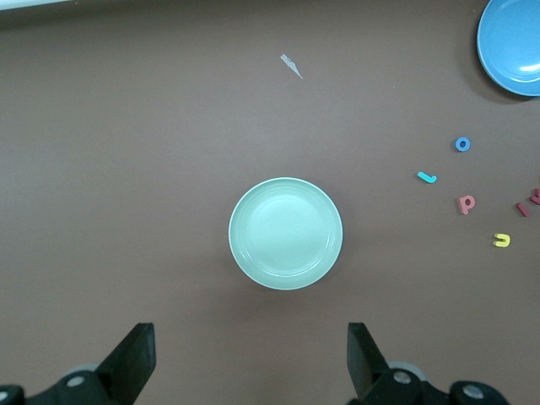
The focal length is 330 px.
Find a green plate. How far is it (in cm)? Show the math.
Location: (285, 229)
Opposite edges: (229, 233), (342, 233)
Apparent size = 342 − 229 = 113 px
Physical size ≈ 19.6 cm
Depth = focal length × physical size / apparent size = 330 × 19.6 / 113 = 57.2 cm
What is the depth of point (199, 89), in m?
0.57
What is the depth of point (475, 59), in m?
0.56
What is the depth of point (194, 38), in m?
0.57
